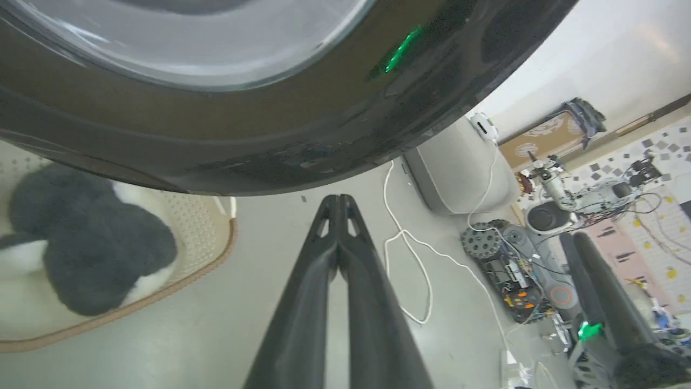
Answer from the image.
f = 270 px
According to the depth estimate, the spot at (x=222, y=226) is 425mm from the camera.
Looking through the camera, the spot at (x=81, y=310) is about 289mm away.
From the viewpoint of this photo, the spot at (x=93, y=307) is 288mm away.
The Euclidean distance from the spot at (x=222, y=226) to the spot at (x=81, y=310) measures 190mm.
